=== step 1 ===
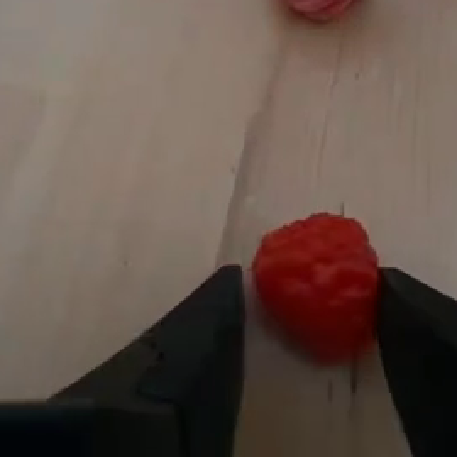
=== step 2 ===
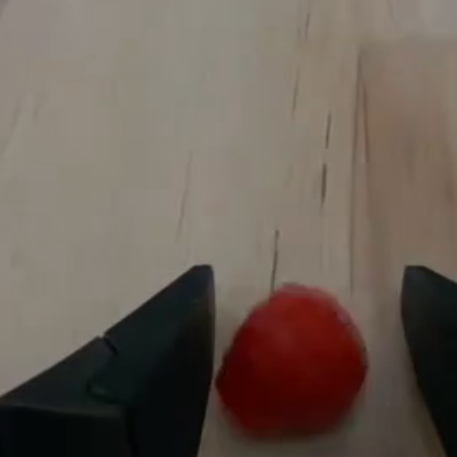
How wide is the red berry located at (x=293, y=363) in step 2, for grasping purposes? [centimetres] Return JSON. {"answer_cm": 2.4}
